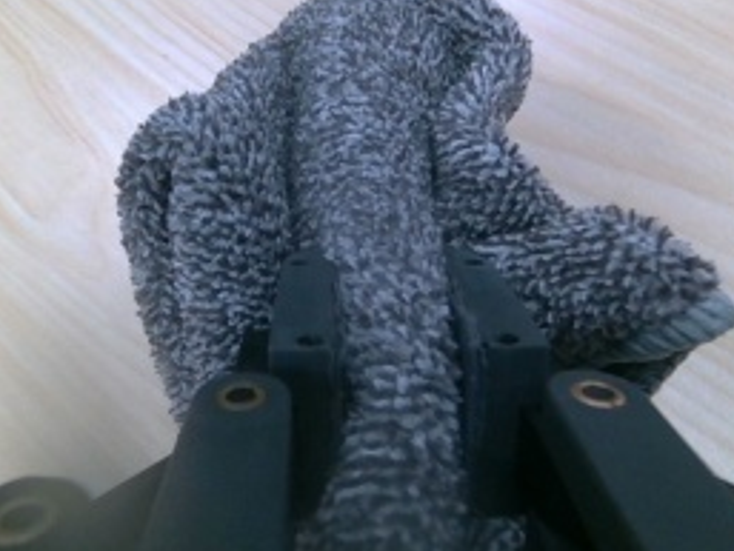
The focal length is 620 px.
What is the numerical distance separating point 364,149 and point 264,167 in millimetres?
18

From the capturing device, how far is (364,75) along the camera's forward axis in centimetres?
11.8

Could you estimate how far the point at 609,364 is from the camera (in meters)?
0.099

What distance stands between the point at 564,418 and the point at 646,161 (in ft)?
0.449

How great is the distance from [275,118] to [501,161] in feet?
0.139

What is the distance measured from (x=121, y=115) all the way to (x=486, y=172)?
148 millimetres

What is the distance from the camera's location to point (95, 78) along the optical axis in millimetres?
213

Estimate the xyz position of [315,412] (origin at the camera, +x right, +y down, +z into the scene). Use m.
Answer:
(-0.006, 0.017, 0.075)

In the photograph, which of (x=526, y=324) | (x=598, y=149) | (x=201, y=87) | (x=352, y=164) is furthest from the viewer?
(x=201, y=87)

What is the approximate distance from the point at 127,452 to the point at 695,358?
0.145 meters

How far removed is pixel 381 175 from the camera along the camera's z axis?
101mm

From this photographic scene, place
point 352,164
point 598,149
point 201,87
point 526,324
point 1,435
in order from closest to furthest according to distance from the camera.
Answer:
point 526,324 < point 352,164 < point 1,435 < point 598,149 < point 201,87

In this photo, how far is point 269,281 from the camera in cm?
9.8

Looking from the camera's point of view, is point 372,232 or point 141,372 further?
point 141,372

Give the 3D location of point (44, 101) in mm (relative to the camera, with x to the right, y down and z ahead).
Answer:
(-114, -62, 210)

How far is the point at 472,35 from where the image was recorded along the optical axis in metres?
0.132

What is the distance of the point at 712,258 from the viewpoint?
168 mm

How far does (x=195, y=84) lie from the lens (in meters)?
0.208

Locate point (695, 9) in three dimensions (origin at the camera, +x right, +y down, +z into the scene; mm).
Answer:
(105, -86, 204)

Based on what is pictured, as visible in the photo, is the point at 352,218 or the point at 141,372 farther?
the point at 141,372

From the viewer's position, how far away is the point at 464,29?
5.17 inches

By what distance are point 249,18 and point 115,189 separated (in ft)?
0.263

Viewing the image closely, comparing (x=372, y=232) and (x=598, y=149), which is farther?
(x=598, y=149)
